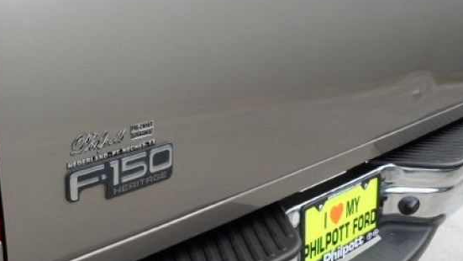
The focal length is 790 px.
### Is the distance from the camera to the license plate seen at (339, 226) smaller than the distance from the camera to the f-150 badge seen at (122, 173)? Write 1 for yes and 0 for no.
0

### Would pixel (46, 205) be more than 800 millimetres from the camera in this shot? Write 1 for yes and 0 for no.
1

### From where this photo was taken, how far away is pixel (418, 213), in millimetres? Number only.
1901

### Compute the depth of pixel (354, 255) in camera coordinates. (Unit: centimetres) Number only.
181.0

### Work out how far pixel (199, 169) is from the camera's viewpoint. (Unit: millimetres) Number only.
1387

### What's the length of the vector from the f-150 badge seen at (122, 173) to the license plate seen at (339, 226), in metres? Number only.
0.669

